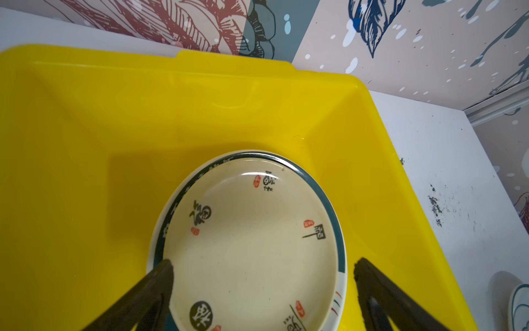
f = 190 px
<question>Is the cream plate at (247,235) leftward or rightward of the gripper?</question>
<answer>Left.</answer>
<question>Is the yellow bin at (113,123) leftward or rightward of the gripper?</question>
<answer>Left.</answer>
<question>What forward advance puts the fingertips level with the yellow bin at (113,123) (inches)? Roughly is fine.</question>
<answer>About 3 in.</answer>
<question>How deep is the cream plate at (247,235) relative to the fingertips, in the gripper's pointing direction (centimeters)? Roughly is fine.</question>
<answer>About 6 cm.</answer>
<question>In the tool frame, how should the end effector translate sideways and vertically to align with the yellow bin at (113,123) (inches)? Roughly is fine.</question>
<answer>4 in left and 2 in up.</answer>
